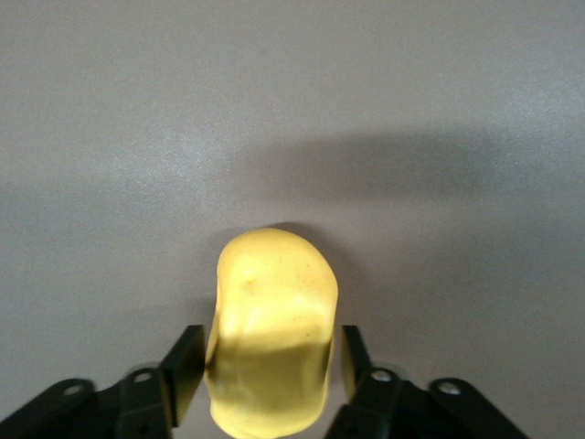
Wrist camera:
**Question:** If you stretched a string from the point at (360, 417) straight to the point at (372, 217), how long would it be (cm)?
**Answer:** approx. 9.8 cm

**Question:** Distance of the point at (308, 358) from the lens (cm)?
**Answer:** approx. 13.6 cm

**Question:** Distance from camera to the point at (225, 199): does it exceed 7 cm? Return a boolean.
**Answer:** true

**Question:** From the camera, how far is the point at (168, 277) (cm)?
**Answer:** approx. 17.8 cm

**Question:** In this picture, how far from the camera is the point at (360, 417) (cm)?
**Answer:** approx. 8.7 cm

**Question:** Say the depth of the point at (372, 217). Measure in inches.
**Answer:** approx. 6.6 in

